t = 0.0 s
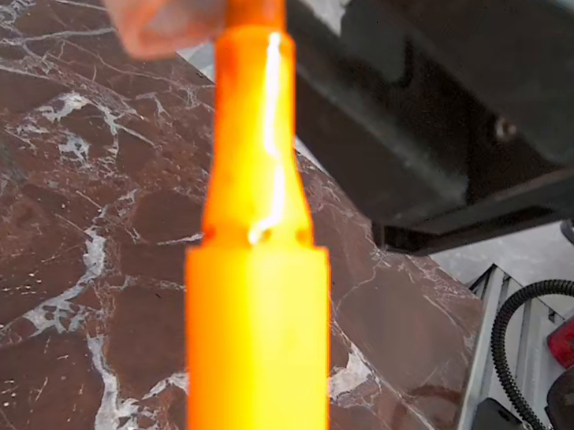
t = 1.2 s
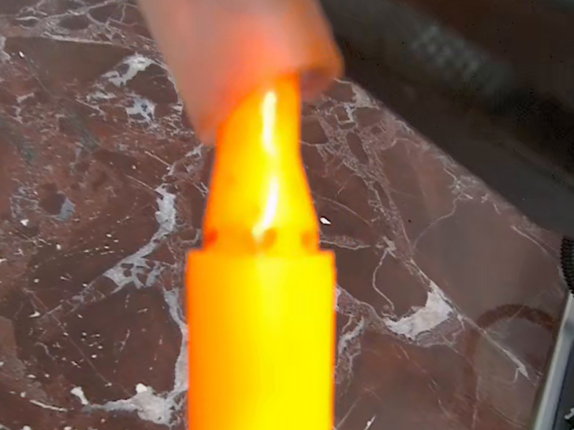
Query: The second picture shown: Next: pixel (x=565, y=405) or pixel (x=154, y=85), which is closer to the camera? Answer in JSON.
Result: {"answer": "pixel (x=565, y=405)"}
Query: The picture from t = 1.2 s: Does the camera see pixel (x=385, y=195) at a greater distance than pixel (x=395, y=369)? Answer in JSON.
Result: {"answer": true}
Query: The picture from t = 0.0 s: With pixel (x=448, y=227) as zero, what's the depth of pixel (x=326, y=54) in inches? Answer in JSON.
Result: {"answer_in": -1.0}
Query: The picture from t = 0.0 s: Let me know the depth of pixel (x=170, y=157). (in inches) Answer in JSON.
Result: {"answer_in": 17.5}
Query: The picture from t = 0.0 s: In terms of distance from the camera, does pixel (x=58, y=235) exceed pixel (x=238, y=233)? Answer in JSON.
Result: {"answer": true}
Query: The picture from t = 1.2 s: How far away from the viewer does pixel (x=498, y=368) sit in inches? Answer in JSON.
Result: {"answer_in": 13.7}
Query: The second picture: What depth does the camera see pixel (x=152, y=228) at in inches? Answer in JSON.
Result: {"answer_in": 13.1}
